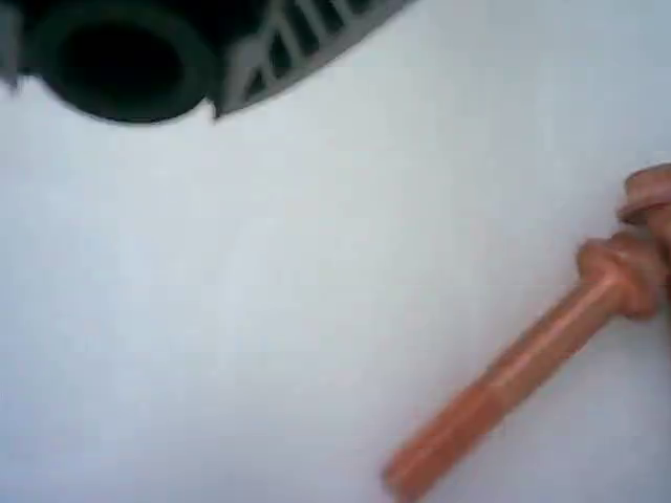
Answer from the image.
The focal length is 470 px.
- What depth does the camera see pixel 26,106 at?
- 21.7 cm
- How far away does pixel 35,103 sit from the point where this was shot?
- 21.7 cm
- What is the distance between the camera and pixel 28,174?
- 22.6 cm
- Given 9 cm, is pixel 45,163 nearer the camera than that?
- No
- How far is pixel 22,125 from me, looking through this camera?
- 22.0 cm
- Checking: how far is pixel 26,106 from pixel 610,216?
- 27.1 cm
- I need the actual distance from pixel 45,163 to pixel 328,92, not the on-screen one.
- 13.7 cm
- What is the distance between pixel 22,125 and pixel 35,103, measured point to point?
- 1.2 cm
